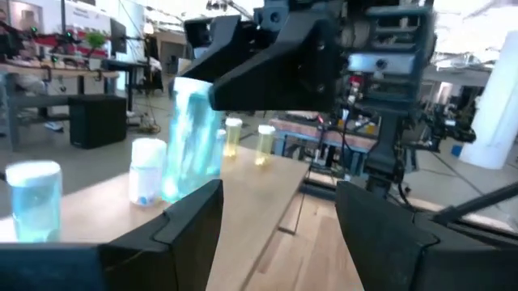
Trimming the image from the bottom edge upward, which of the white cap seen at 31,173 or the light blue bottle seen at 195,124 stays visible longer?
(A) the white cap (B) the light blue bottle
(B) the light blue bottle
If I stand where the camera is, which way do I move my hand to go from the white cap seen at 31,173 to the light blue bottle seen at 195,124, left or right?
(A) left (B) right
(B) right
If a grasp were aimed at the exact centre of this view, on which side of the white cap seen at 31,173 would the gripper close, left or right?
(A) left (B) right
(B) right
